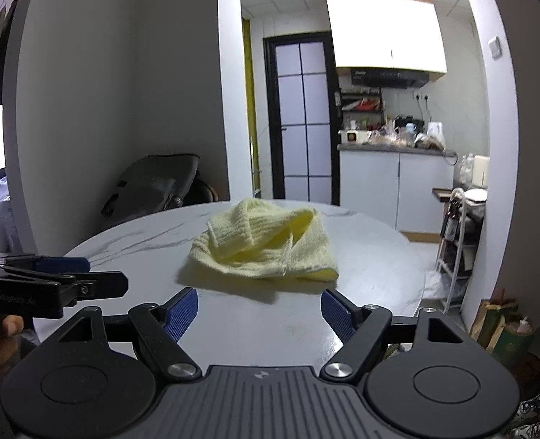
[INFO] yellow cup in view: No.
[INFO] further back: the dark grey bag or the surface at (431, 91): The surface at (431, 91).
